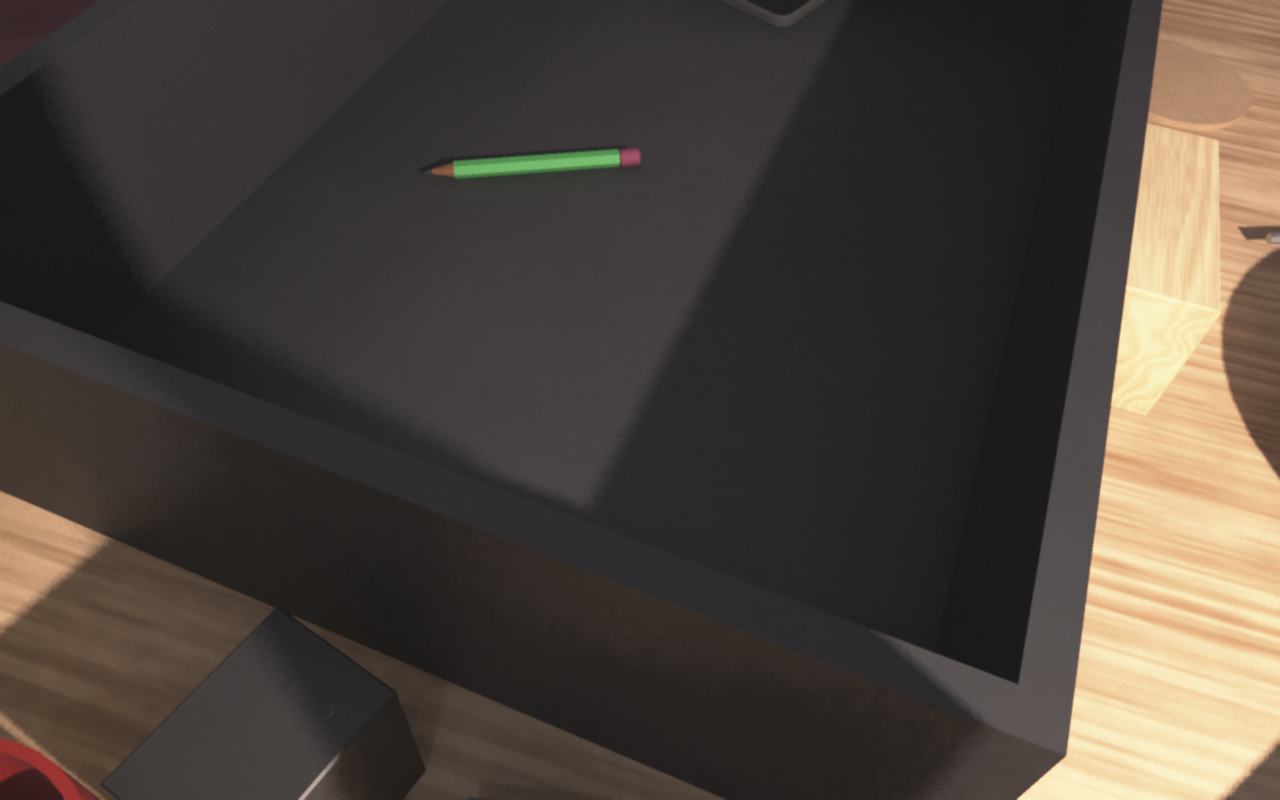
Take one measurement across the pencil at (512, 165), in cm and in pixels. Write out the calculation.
Physical size ≈ 11.2 cm
Opposite edges: (425, 172), (639, 156)
Size in the image = √((639 − 425)² + (172 − 156)²) = 215 px
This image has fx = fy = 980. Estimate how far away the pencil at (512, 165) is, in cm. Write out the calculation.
Distance = focal length × physical size / size in the image = 980 × 11.2 / 215 = 51.1 cm
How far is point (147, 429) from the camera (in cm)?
28.6
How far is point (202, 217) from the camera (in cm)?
47.2
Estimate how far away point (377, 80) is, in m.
0.57
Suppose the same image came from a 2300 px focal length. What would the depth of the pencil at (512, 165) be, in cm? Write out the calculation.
Distance = focal length × physical size / size in the image = 2300 × 11.2 / 215 = 119.8 cm
